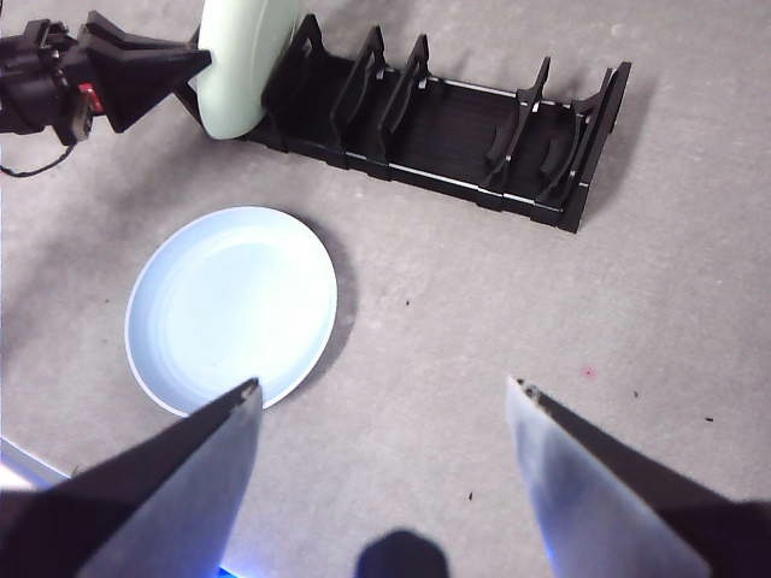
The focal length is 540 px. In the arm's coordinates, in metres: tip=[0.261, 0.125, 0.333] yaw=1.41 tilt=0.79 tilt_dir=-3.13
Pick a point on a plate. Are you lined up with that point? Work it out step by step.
Plate: at (234, 300)
Where the gripper would land if lowered straight down: (461, 481)
Offset right in the picture ≈ -0.205 m
Offset up in the picture ≈ 0.160 m
Picture right, in the arm's axes = (cos(yaw), sin(yaw)) = (cos(1.41), sin(1.41)) = (0.160, 0.987)
Picture up, in the arm's axes = (-sin(yaw), cos(yaw)) = (-0.987, 0.160)
Move = offset right × picture right + offset up × picture up = -0.205 × (0.160, 0.987) + 0.160 × (-0.987, 0.160) = (-0.191, -0.177) m
New position = tip + move = (0.261, 0.125) + (-0.191, -0.177) = (0.070, -0.052) m
Length of the move = √((-0.191)² + (-0.177)²) = 0.260 m
Lined up (within 0.02 m)? 0.260 ≥ 0.02, so no
